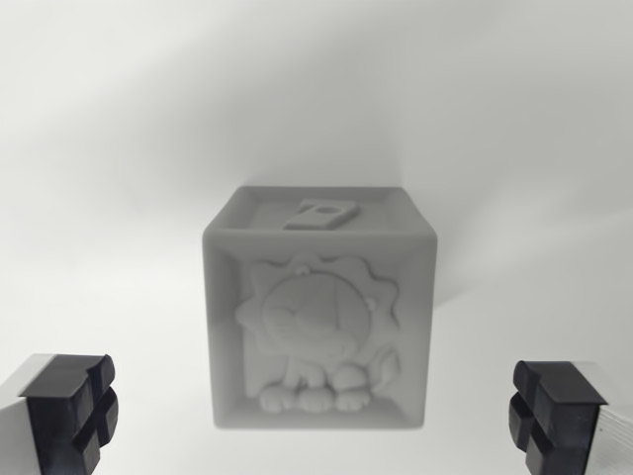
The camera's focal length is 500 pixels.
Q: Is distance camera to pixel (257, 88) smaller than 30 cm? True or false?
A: True
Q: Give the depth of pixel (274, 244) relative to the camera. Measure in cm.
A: 11.7 cm
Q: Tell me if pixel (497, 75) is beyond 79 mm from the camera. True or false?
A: True
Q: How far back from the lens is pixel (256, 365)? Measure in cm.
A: 12.6 cm
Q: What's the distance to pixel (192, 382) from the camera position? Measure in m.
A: 0.185 m
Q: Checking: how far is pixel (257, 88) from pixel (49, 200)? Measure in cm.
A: 7.8 cm
